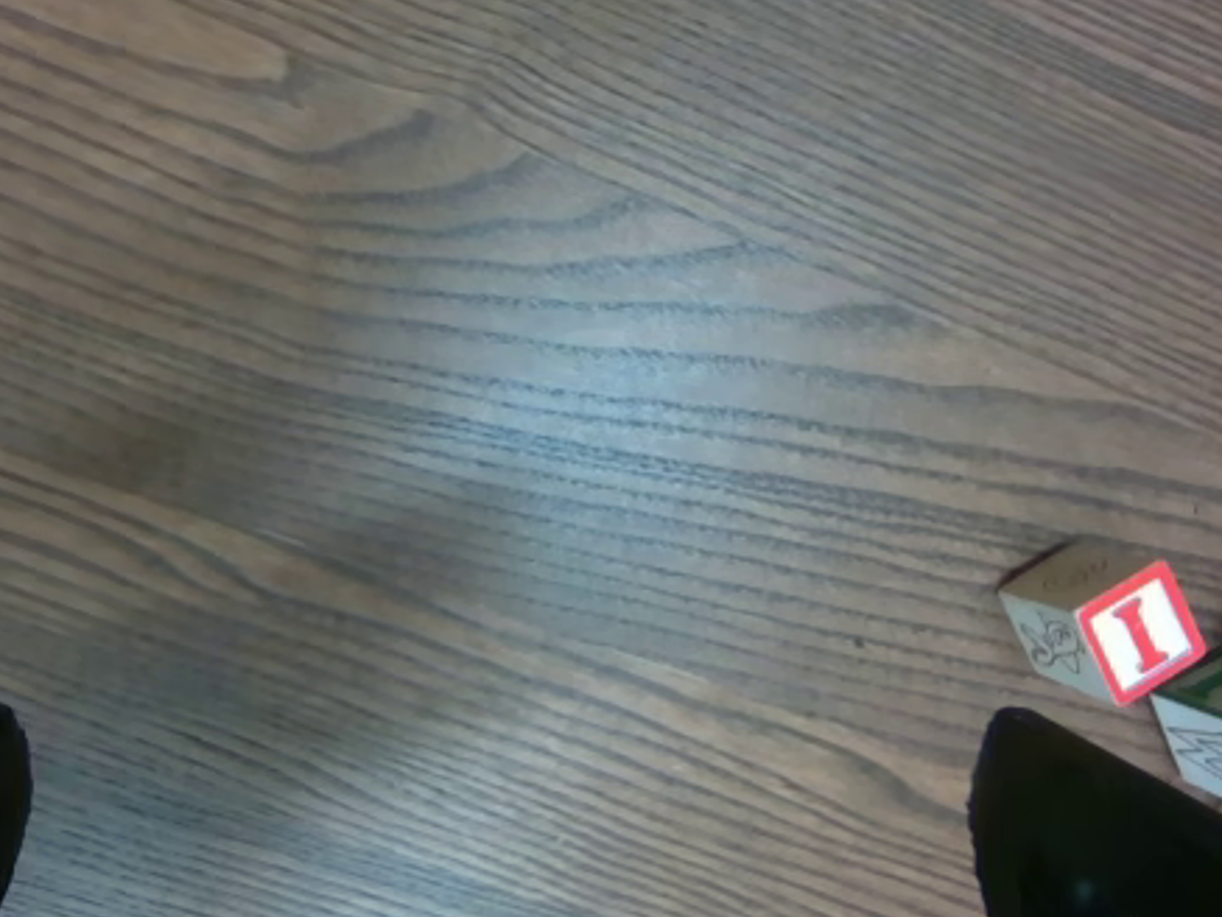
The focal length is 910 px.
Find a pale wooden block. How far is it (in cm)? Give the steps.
Pixel: (1094, 602)
Opposite edges: (1066, 547), (1140, 695)
Size in pixels = √((1140 − 1066)² + (695 − 547)²) = 165 px
Physical size ≈ 4.3 cm
Depth = focal length × physical size ÷ size in pixels = 910 × 4.3 ÷ 165 = 23.7 cm
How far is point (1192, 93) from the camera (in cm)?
26.9
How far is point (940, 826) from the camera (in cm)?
26.5
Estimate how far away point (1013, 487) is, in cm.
26.5
